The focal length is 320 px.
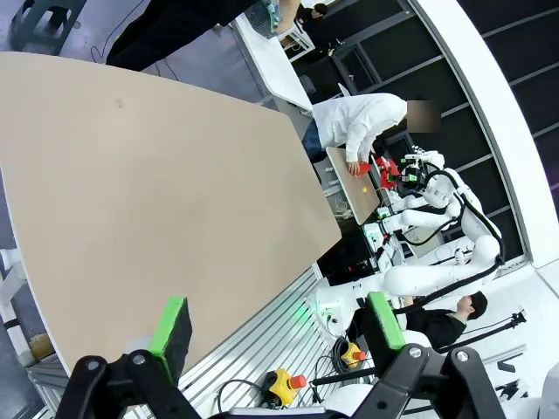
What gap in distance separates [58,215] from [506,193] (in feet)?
15.686

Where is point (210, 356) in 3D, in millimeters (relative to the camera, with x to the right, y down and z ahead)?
(-160, 330, 676)

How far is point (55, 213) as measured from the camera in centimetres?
36.1

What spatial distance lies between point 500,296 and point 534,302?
58.0 centimetres

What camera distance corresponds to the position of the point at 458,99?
3.678 metres

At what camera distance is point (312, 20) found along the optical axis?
4.230 metres

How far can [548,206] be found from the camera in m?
3.227

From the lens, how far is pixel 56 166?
1.252ft

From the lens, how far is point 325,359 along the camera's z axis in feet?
3.631

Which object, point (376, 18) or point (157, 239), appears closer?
point (157, 239)

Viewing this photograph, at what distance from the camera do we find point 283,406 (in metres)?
0.746

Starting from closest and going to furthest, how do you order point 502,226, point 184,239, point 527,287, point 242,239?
point 184,239
point 242,239
point 527,287
point 502,226

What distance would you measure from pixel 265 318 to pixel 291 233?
26.4cm

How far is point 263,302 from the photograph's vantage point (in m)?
0.697

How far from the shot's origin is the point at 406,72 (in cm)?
388.4

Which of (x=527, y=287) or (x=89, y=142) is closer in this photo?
(x=89, y=142)

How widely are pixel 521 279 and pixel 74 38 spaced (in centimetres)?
521.8

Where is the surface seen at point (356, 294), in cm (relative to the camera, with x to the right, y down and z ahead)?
(29.2, 30.1, 114.3)

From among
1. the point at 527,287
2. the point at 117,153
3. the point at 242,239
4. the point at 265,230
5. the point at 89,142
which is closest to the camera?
the point at 89,142

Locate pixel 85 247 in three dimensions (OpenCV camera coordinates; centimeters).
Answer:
(-27.3, 4.6, 38.7)

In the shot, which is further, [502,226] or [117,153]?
[502,226]

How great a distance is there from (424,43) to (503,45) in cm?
118.9

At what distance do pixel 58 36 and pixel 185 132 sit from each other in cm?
143.4
